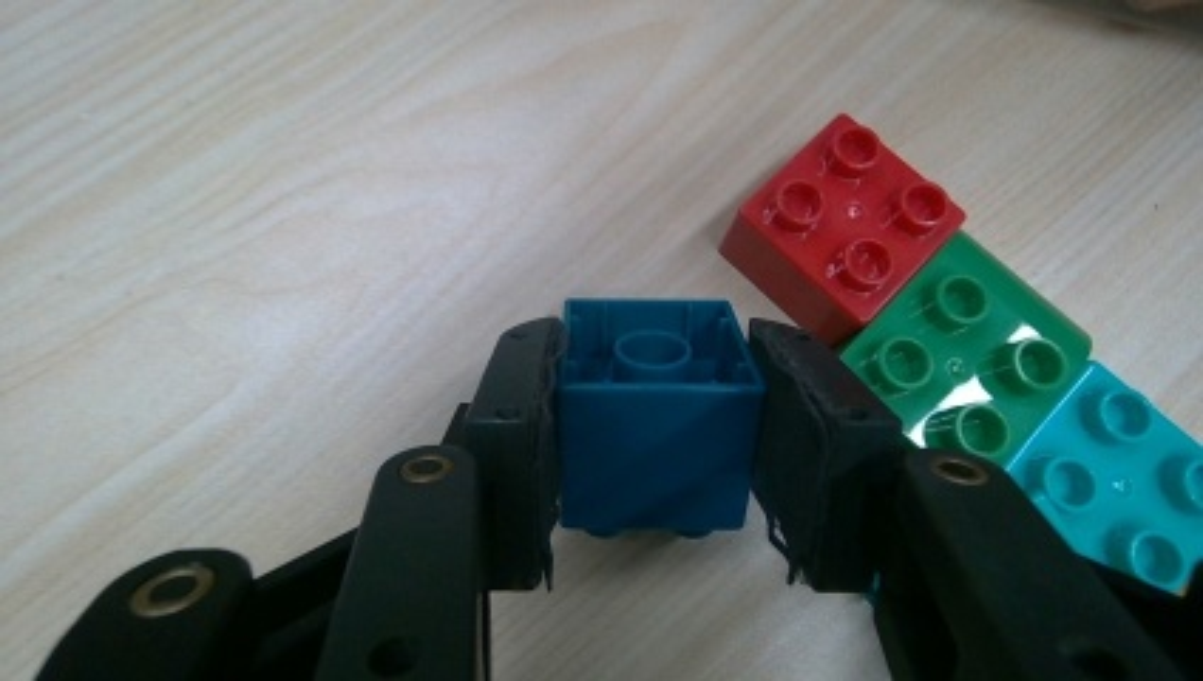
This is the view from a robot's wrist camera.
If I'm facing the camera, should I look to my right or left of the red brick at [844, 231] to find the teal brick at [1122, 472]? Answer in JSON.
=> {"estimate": "left"}
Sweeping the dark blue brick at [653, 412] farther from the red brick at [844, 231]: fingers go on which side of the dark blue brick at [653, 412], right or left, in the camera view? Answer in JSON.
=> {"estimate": "right"}
